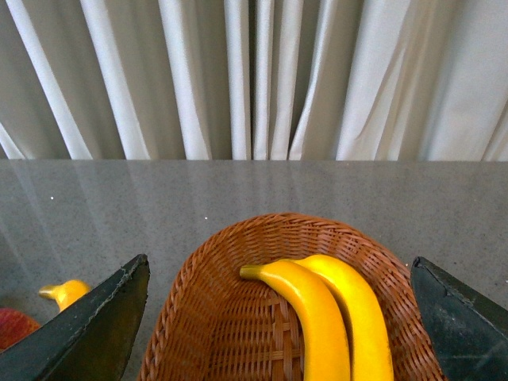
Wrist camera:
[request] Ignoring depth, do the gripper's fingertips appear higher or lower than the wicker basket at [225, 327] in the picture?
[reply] higher
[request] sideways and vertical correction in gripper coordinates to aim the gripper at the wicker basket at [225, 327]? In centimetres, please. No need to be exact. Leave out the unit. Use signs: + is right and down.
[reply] [-4, 21]
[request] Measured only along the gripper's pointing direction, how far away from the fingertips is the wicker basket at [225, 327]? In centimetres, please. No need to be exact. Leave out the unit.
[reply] 14
